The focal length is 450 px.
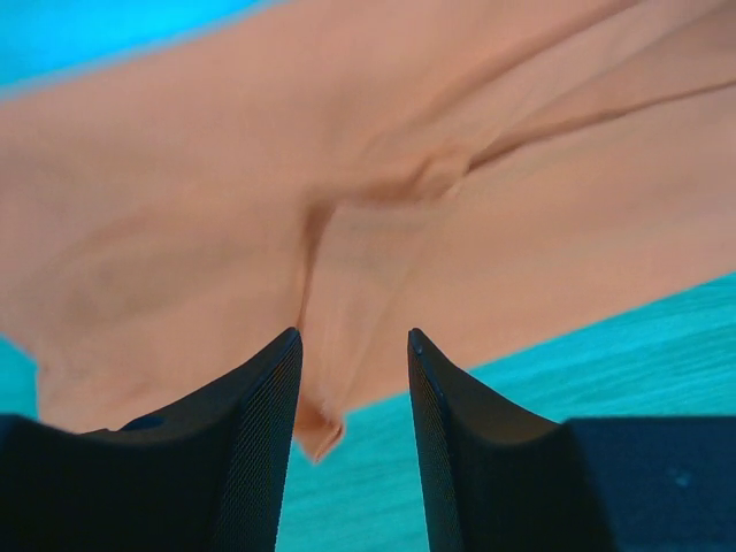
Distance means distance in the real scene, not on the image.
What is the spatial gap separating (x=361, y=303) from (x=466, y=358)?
7.6 centimetres

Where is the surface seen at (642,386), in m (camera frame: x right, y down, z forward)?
(0.186, 0.072, 0.307)

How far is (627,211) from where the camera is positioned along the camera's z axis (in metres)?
0.256

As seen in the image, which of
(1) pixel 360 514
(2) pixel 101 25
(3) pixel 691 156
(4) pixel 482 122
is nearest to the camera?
(2) pixel 101 25

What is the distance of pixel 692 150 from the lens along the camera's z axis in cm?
25.1

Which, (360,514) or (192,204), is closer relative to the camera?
(192,204)

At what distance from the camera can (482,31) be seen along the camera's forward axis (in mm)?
204

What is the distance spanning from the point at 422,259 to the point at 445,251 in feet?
0.043

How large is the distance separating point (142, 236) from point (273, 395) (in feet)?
0.473

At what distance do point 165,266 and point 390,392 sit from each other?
143 millimetres

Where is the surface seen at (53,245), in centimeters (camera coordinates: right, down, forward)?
(-14.5, -1.7, 20.3)

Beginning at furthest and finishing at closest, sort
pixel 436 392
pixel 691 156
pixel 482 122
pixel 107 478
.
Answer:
pixel 691 156, pixel 482 122, pixel 436 392, pixel 107 478

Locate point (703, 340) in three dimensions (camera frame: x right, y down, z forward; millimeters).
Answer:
(228, 40, 305)

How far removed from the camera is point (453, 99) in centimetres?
21.4

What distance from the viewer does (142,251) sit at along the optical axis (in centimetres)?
21.2

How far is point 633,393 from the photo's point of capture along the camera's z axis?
1.006ft

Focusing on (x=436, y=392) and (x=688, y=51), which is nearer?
(x=436, y=392)

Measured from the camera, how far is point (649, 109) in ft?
0.777

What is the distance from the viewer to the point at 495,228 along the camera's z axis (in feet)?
0.796

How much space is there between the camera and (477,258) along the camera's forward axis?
0.247 meters

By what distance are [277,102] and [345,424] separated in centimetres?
18.2

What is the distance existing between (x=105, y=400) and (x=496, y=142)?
0.242m

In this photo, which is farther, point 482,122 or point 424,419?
point 482,122
